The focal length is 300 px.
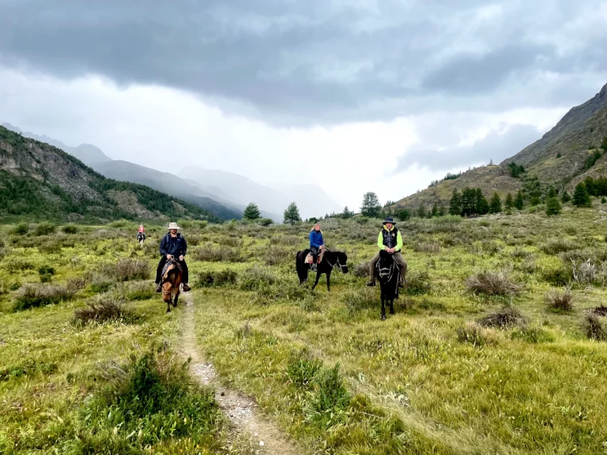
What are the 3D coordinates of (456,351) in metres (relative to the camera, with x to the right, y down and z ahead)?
(2.98, 2.43, 5.82)

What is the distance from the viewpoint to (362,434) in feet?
12.3

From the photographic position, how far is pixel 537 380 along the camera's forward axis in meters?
4.61

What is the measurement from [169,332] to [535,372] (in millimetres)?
7864

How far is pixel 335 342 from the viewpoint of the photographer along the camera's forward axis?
22.8 ft

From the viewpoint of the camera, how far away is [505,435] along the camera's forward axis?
352 centimetres

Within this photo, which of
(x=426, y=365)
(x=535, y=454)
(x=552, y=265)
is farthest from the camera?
(x=552, y=265)

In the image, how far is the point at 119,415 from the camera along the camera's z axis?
12.7 ft

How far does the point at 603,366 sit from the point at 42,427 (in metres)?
8.19

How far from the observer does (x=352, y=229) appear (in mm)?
36406

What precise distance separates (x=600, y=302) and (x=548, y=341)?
197 inches

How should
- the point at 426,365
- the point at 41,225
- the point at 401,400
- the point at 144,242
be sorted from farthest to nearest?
the point at 41,225 → the point at 144,242 → the point at 426,365 → the point at 401,400

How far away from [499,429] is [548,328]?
4866 mm

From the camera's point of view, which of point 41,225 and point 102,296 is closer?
point 102,296

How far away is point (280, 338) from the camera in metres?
7.05

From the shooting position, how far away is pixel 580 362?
16.3 feet

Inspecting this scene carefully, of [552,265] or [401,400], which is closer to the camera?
[401,400]

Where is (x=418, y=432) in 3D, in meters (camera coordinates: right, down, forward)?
(1.38, 2.46, 3.58)

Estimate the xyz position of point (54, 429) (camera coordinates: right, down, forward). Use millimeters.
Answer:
(-3085, 2498, 3695)

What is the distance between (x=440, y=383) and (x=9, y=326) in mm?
11067

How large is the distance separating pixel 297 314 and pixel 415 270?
721 centimetres

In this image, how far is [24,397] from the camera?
14.7 feet

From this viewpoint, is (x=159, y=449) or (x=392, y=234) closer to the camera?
(x=159, y=449)
